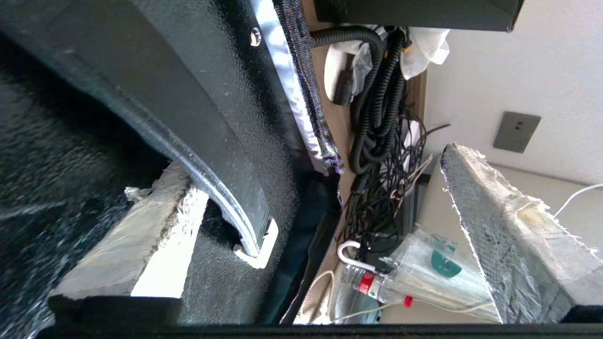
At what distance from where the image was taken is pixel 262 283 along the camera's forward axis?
195 mm
